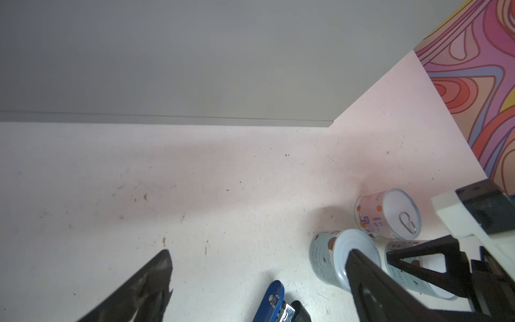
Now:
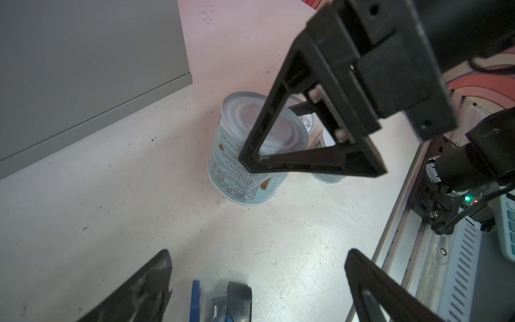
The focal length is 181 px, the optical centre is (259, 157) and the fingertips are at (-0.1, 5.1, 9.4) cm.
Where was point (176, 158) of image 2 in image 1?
[295, 179]
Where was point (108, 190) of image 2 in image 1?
[248, 173]
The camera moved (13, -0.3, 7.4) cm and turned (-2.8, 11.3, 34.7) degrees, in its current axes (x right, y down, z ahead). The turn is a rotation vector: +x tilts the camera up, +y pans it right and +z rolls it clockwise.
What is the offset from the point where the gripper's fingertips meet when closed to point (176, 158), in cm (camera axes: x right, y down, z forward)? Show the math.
Match in image 1: (295, 179)
Lens distortion: small
Without the rotation = (295, 179) rotated by (2.8, -11.3, -34.7) degrees = (264, 157)
Parallax in x = 264 - 176 = 88 px
Pixels from centre = 264 - 259 = 5 px
Depth = (focal length · move right - pixels from centre · move ahead) / parallax = (181 · 13 - 5 · 7.4) / 88 = (2353 - 37) / 88 = 2316 / 88 = 26.3 cm
Right of the camera = (x - centre x) · depth / focal length = (176 - 259) · 26.3 / 181 = -12.1 cm
Down from the camera = (y - centre y) · depth / focal length = (158 - 157) · 26.3 / 181 = 0.1 cm
Offset = (right, down, depth) - fingertips = (-12.1, 0.1, 26.3) - (-0.1, 5.1, 9.4) = (-12.0, -5.0, 16.9) cm
Between the fingers? no
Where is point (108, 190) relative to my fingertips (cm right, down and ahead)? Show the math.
Match in image 1: (248, 173)
Lens distortion: small
Without the rotation = (248, 173) rotated by (2.8, -11.3, -34.7) degrees = (222, 179)
Parallax in x = 222 - 108 = 114 px
Pixels from centre = 222 - 259 = -37 px
Depth = (focal length · move right - pixels from centre · move ahead) / parallax = (181 · 13 - (-37) · 7.4) / 114 = (2353 - (-273.8)) / 114 = 2626.8 / 114 = 23.0 cm
Right of the camera ≈ -19.3 cm
Down from the camera ≈ 3.9 cm
Offset = (right, down, depth) - fingertips = (-19.3, 3.9, 23.0) - (-0.1, 5.1, 9.4) = (-19.2, -1.2, 13.6) cm
Between the fingers? no
